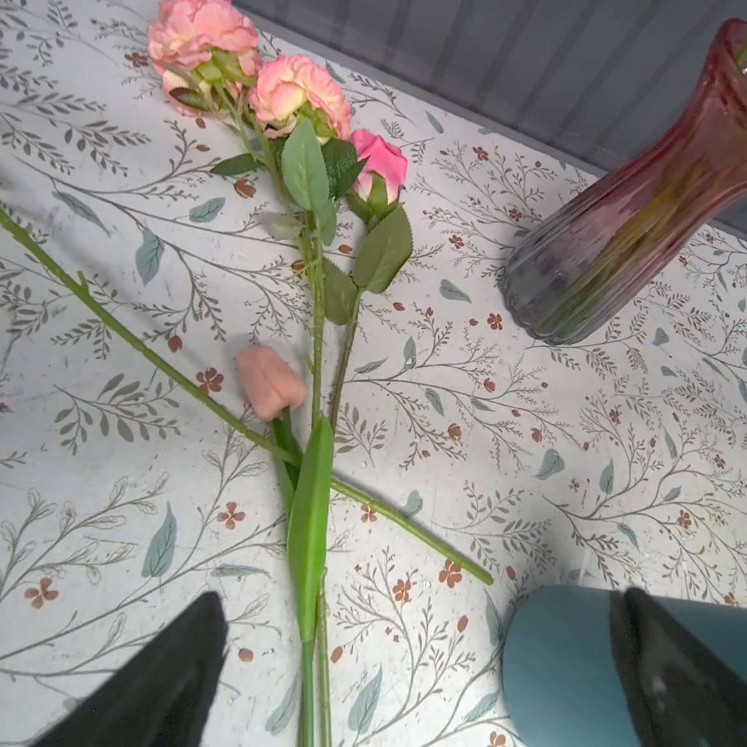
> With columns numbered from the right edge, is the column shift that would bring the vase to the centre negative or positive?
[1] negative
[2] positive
[2]
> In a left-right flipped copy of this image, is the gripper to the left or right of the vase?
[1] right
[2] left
[1]
